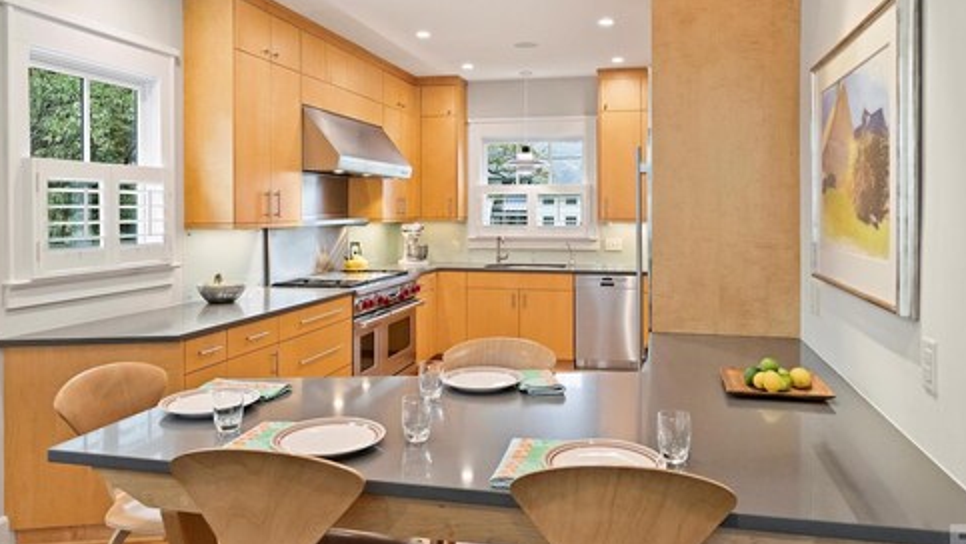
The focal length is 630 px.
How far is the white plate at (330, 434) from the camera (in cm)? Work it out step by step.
Edges: (274, 438), (384, 438)
True size ~ 27.3 cm
Size in pixels = 384 - 274 = 110 px
Depth = focal length * true size / size in pixels = 630 * 27.3 / 110 = 156.4 cm
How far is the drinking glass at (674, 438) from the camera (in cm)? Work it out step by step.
Edges: (674, 410), (674, 467)
True size ~ 12.4 cm
Size in pixels = 467 - 410 = 57 px
Depth = focal length * true size / size in pixels = 630 * 12.4 / 57 = 137.1 cm
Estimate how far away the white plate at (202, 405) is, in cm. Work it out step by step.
Edges: (158, 405), (255, 402)
True size ~ 28.0 cm
Size in pixels = sqrt((255 - 158)**2 + (405 - 402)**2) = 97 px
Depth = focal length * true size / size in pixels = 630 * 28.0 / 97 = 181.9 cm
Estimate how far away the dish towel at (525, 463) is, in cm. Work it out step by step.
Edges: (489, 484), (564, 443)
True size ~ 19.0 cm
Size in pixels = sqrt((564 - 489)**2 + (484 - 443)**2) = 85 px
Depth = focal length * true size / size in pixels = 630 * 19.0 / 85 = 140.8 cm
